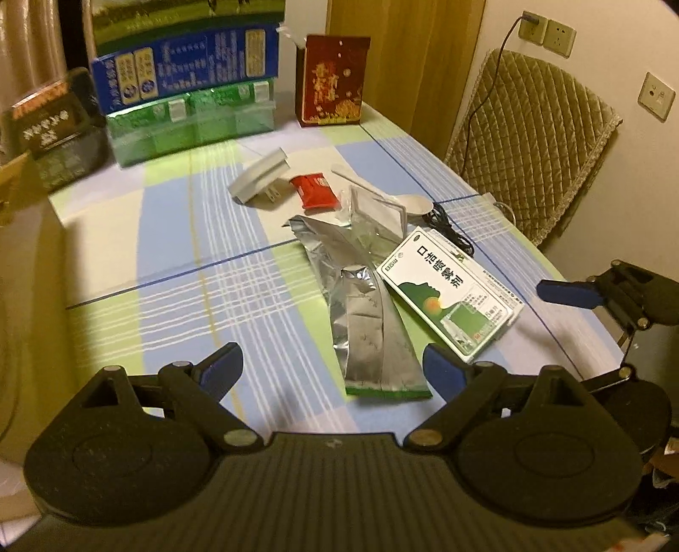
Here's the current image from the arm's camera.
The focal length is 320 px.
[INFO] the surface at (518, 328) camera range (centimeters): 27.7
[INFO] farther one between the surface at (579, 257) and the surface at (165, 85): surface at (579, 257)
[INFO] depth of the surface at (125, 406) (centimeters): 6.3
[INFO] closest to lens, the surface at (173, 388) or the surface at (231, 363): surface at (173, 388)
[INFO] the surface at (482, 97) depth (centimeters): 73.0
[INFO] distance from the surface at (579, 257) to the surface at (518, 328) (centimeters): 65.9
